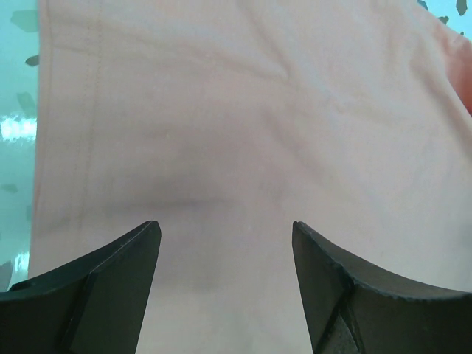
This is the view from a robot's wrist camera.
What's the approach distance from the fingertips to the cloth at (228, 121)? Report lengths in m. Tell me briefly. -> Approximately 0.088 m.
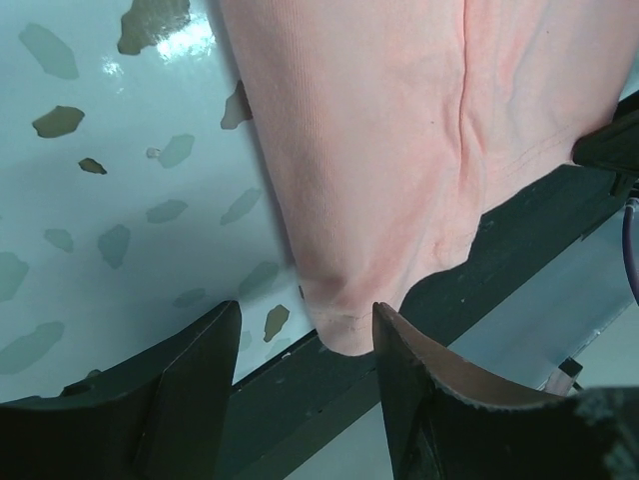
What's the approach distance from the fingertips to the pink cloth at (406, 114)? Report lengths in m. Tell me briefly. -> Approximately 0.047 m.
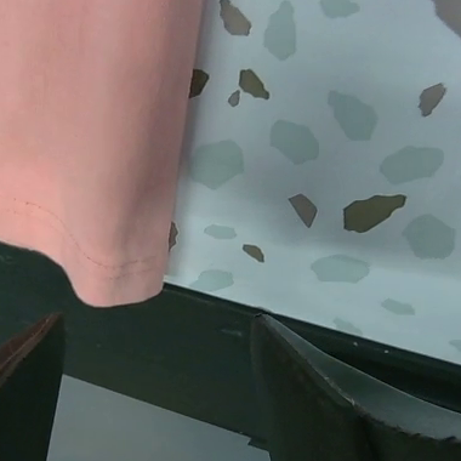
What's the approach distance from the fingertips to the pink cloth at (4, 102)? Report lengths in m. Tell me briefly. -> Approximately 0.065 m.
